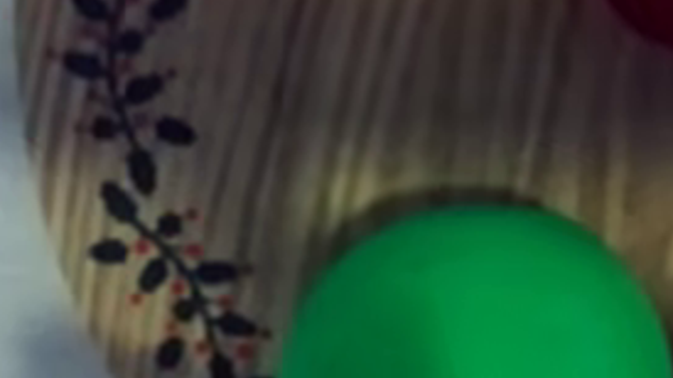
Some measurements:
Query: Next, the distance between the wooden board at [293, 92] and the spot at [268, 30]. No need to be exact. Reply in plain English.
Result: The straight-line distance between the wooden board at [293, 92] and the spot at [268, 30] is 13 mm.
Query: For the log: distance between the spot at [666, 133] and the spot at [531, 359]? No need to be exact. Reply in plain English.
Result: The distance of the spot at [666, 133] from the spot at [531, 359] is about 67 mm.
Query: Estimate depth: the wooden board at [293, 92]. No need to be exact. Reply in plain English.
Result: From where the picture was taken, the wooden board at [293, 92] is about 178 mm away.
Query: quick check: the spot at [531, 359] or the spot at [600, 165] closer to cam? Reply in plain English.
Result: Of the two, the spot at [531, 359] and the spot at [600, 165], the one nearest the camera is the spot at [531, 359].
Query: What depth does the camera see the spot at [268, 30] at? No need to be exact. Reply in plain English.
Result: The spot at [268, 30] is at a depth of 175 mm.
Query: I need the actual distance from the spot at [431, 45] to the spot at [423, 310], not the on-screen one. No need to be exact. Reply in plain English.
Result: The distance of the spot at [431, 45] from the spot at [423, 310] is about 59 mm.
